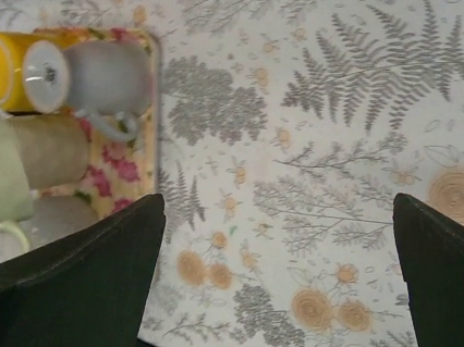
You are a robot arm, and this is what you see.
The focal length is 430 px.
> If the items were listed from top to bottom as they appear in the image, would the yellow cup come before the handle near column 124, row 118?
yes
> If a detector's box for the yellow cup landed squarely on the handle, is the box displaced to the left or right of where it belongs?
right
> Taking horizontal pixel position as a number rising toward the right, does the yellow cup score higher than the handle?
no
